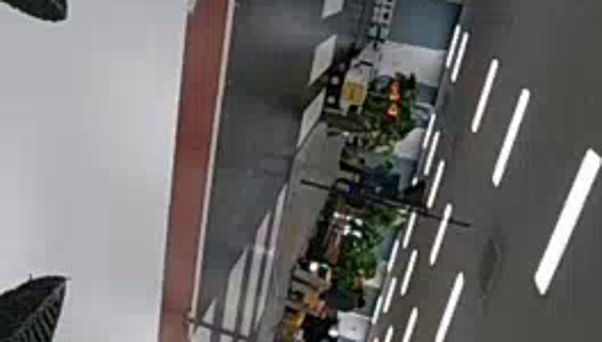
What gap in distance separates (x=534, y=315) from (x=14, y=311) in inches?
194.63

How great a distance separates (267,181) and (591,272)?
119.51 inches

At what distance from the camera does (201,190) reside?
3.388 meters

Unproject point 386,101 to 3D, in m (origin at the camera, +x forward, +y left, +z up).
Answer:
(9.741, -1.647, 1.367)

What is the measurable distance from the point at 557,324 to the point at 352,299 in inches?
246.35

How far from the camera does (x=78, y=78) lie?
360 millimetres

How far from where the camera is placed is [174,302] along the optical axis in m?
3.390

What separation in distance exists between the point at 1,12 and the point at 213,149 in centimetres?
315.0

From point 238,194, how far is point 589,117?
3.041m

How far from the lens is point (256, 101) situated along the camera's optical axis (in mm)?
4196

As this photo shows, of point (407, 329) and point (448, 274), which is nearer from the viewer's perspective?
point (448, 274)

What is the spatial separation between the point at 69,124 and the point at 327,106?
875.4cm

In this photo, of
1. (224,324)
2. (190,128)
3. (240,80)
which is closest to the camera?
(190,128)

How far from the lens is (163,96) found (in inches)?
20.10

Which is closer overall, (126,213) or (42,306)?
(42,306)

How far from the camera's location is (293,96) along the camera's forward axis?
18.794 feet

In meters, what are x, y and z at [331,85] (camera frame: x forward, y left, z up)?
(8.861, -0.534, 1.539)

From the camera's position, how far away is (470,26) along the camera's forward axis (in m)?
11.531

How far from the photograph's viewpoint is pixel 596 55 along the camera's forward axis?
14.544 feet

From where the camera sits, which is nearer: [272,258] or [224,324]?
[224,324]

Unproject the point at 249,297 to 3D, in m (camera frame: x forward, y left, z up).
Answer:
(5.957, 0.627, -1.512)

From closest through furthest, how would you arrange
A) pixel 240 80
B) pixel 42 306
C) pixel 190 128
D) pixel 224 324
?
pixel 42 306 → pixel 190 128 → pixel 240 80 → pixel 224 324

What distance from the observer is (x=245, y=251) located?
16.821ft
